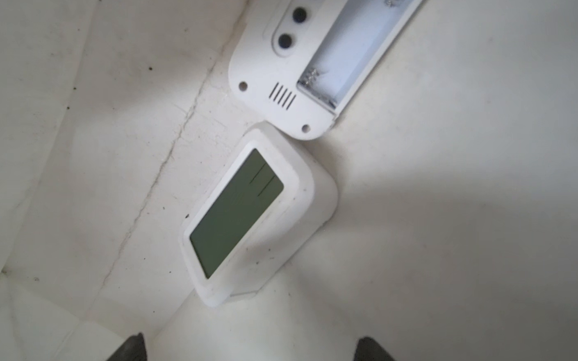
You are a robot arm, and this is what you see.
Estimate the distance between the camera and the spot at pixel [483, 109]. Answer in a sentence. The spot at pixel [483, 109] sits about 10.6 centimeters away.
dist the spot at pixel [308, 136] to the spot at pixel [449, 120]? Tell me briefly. About 5.2 centimeters apart.
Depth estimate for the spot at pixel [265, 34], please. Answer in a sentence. It's 11.3 centimeters away.
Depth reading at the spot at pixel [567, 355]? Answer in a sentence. Its depth is about 8.9 centimeters.
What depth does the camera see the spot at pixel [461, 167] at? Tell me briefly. Estimated at 10.9 centimeters.
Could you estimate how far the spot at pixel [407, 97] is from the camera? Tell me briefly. 12.3 centimeters, roughly.
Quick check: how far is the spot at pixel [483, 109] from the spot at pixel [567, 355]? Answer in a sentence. They're about 7.2 centimeters apart.
